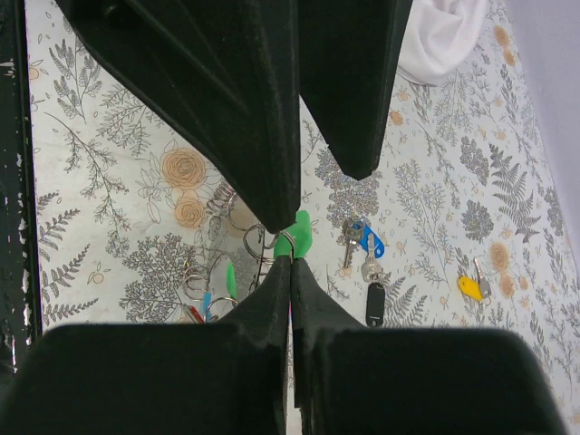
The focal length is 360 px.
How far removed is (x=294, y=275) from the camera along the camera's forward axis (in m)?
0.120

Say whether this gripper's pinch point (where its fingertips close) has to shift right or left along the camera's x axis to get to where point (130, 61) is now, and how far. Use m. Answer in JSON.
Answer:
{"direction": "left", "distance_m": 0.044}

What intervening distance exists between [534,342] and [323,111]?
51.4cm

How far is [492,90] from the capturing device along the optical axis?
549 mm

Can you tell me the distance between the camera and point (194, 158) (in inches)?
12.78

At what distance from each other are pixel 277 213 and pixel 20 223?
0.255 metres

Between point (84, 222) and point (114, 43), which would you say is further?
point (84, 222)

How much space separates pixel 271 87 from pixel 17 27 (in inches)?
12.81

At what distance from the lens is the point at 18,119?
271 millimetres

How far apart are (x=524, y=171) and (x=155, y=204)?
0.536 meters

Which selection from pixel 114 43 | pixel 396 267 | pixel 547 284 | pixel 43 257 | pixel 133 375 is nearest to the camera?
pixel 133 375

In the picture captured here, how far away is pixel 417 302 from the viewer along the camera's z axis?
0.404 meters

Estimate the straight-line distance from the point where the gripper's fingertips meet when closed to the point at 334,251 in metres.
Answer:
0.225

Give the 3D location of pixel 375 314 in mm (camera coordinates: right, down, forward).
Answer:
(87, 98, 373)

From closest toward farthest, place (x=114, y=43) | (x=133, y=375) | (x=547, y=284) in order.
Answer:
(x=133, y=375)
(x=114, y=43)
(x=547, y=284)

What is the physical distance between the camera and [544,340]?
0.488 m

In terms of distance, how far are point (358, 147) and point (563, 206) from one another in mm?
611

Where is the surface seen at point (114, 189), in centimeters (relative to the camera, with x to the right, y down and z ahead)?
(-14.7, -2.6, 29.1)

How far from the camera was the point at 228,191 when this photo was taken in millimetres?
333

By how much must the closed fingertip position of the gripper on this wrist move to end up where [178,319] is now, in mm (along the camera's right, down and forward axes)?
(-95, 62, 143)

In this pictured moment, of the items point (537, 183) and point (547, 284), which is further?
point (537, 183)

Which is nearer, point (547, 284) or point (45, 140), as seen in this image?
point (45, 140)

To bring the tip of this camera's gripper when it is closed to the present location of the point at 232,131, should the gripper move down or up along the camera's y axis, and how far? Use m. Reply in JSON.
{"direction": "up", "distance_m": 0.042}

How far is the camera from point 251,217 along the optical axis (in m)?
0.337

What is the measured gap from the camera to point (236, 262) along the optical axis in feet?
1.058

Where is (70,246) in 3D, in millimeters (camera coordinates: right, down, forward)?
(-171, 19, 270)

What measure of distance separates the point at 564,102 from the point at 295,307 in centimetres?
68.6
